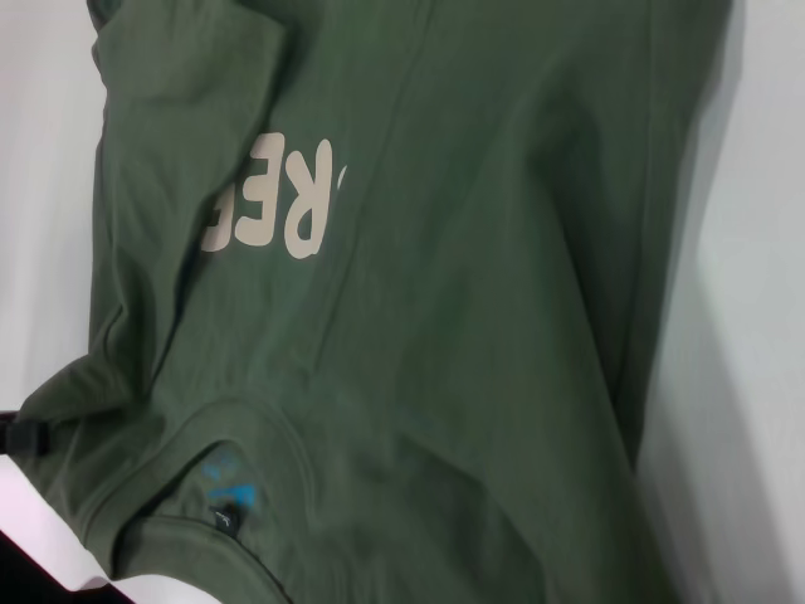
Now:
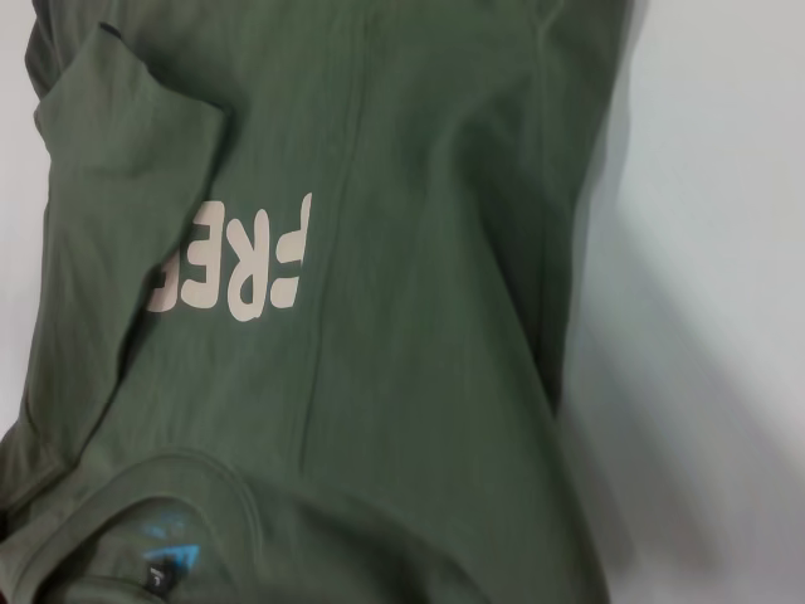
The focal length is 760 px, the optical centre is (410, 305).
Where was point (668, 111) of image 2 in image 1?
[785, 71]
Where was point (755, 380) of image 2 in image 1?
out of view
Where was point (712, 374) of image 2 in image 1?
out of view
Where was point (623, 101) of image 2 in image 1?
[730, 62]
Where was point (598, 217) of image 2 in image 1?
[697, 192]
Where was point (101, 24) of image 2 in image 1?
out of view
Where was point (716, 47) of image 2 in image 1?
out of view
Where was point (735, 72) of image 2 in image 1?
out of view
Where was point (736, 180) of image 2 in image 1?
out of view
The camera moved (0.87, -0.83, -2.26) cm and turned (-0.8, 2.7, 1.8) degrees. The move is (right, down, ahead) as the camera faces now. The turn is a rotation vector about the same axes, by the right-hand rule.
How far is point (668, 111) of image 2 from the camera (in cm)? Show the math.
Match in image 1: (785, 71)
Lens distortion: small
With the camera's turn undone = (785, 71) rotated by (0.8, -2.7, -1.8) degrees = (736, 54)
Parallax in x = 736 - 668 = 68 px
Pixels from centre = 736 - 410 = 326 px
Depth = (focal length * move right - pixels from centre * move ahead) / parallax = (760 * 0.87 - 326 * (-2.26)) / 68 = (661.2 - (-736.76)) / 68 = 1397.96 / 68 = 20.6 cm
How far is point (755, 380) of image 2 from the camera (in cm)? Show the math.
Match in image 1: out of view, so can't triangulate
Depth by eye ~ 19.1 cm
